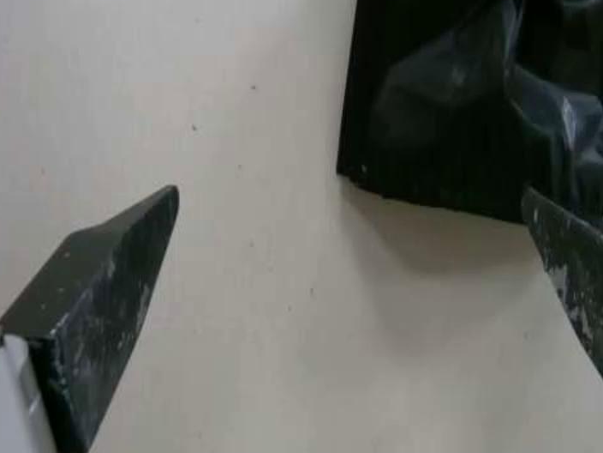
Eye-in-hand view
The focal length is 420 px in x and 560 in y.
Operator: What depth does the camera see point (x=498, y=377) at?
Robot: about 54.5 centimeters
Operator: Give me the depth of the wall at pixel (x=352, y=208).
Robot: about 48.2 centimeters
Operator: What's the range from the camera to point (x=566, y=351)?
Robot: about 53.7 centimeters
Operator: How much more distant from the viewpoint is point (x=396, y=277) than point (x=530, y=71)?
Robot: about 10.9 centimeters
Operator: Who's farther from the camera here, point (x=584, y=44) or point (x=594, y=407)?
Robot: point (x=594, y=407)
